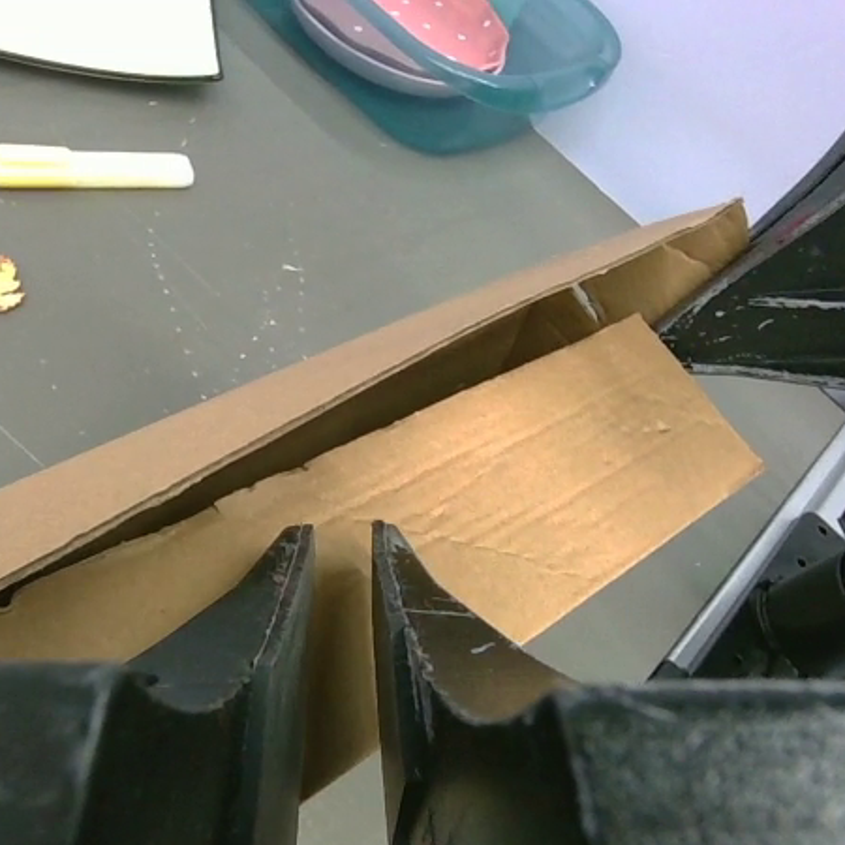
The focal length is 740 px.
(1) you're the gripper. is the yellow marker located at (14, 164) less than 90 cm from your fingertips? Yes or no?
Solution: yes
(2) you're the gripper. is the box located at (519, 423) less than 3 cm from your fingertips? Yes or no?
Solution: no
